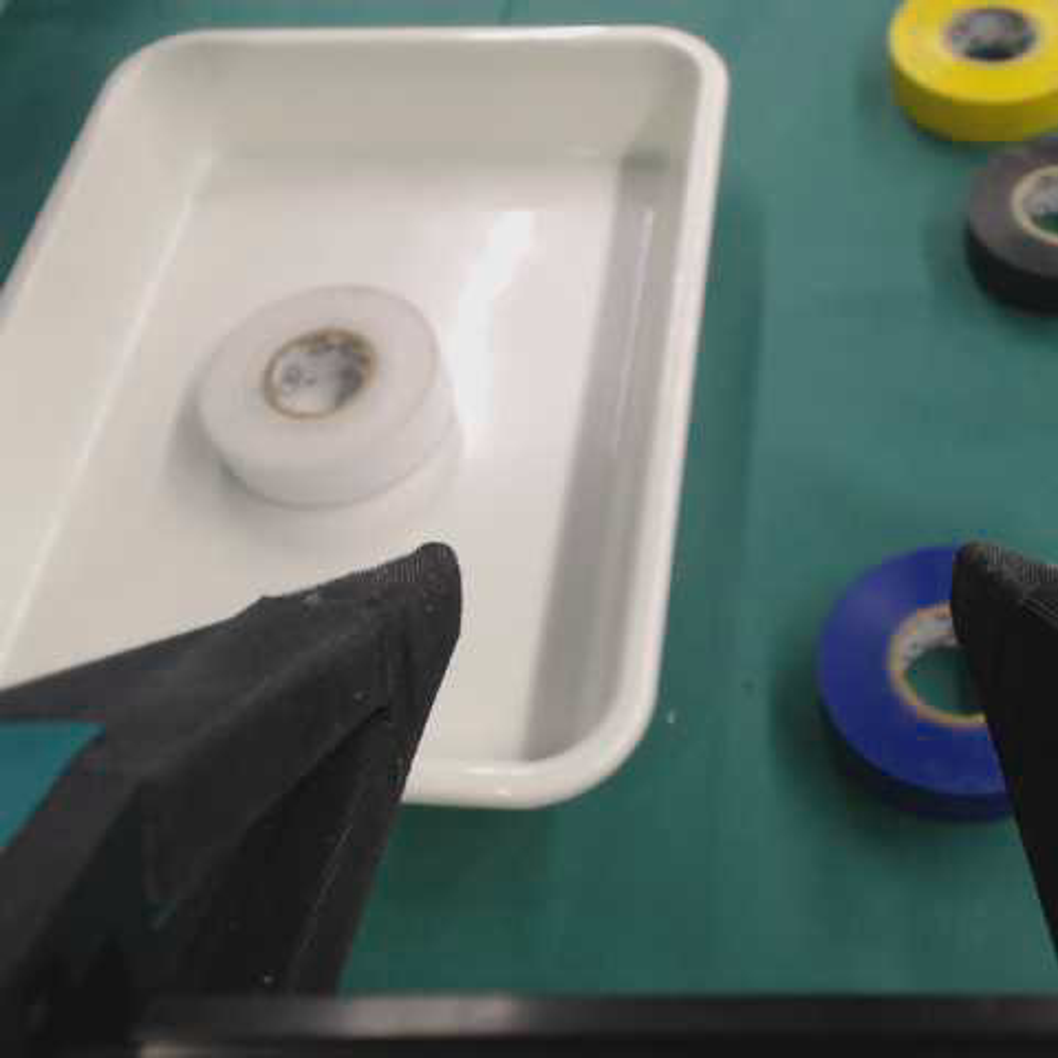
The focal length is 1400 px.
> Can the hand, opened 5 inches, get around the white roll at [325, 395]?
yes
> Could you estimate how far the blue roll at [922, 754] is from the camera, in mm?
358 millimetres
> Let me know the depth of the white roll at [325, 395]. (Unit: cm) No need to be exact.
45 centimetres
